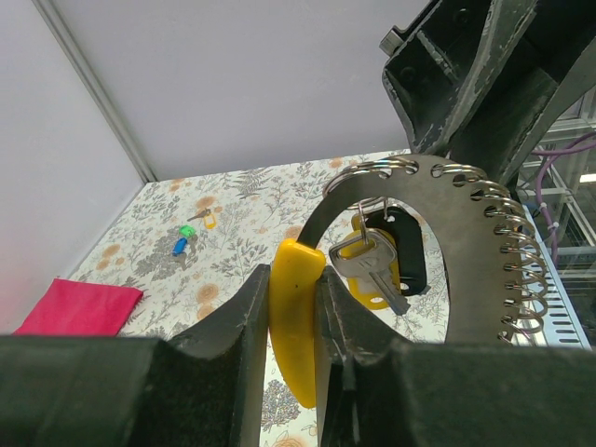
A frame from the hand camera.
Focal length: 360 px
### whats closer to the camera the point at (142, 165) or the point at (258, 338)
point at (258, 338)

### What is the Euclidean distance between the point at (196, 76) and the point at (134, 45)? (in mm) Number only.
143

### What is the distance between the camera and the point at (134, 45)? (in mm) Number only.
768

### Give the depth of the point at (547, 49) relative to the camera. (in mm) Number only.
141

